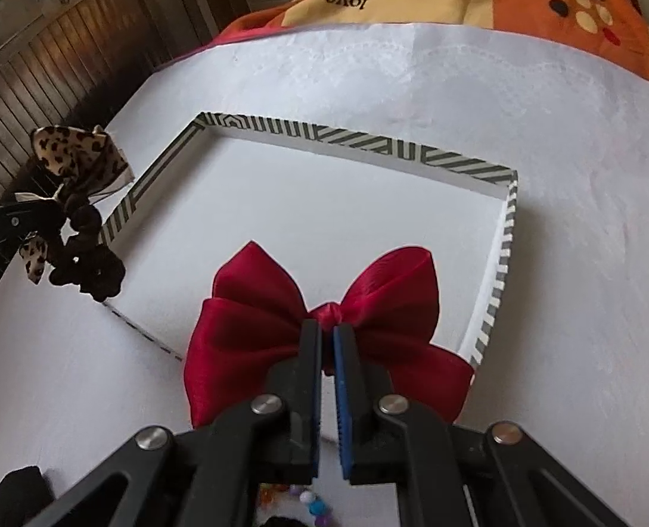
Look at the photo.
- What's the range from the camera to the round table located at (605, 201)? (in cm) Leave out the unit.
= 25.2
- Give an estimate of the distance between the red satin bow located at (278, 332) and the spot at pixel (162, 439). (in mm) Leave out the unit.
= 62
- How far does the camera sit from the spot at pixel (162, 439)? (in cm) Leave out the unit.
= 6.4
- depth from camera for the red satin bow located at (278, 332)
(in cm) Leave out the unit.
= 12.2
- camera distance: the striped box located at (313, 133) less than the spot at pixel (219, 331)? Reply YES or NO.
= NO
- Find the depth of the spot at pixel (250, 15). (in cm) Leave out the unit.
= 41.6
